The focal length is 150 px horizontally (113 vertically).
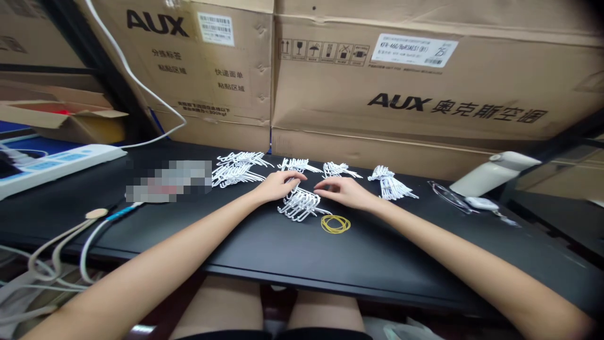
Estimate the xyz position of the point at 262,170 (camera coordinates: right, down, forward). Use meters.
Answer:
(-0.111, 0.000, 0.421)

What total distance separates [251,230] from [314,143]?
0.354 m

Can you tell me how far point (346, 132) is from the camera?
43.1 centimetres

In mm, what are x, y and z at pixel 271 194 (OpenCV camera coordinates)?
(-54, 58, 269)

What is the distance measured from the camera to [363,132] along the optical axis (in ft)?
1.401

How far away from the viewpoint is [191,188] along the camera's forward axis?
352 mm

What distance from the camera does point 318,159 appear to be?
0.508 meters

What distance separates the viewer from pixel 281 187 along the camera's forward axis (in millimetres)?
284

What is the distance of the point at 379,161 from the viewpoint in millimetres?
493

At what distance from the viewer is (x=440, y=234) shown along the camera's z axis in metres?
0.219

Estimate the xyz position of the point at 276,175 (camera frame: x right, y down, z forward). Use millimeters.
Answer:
(-52, 13, 306)

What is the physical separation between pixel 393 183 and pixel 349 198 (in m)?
0.173

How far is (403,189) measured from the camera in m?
0.369

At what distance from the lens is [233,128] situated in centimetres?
45.7
